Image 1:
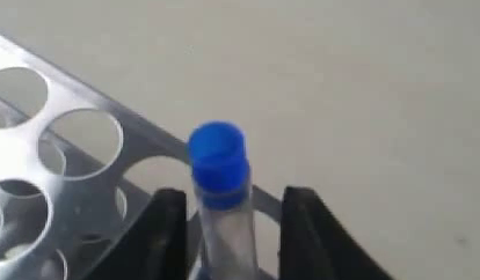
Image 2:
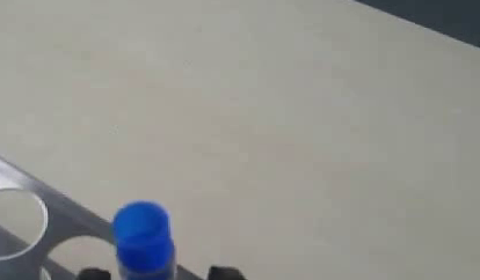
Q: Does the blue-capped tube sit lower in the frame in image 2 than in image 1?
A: yes
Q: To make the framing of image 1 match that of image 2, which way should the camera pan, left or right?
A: right
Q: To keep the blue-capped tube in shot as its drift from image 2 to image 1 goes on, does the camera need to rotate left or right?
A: right
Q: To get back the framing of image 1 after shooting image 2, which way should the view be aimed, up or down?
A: down
